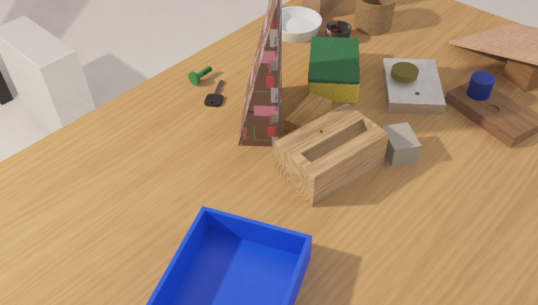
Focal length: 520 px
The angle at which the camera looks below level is 44 deg.
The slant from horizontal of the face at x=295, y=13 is 75 deg.
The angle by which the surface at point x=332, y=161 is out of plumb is 90 deg.
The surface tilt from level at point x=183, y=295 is 0 deg.
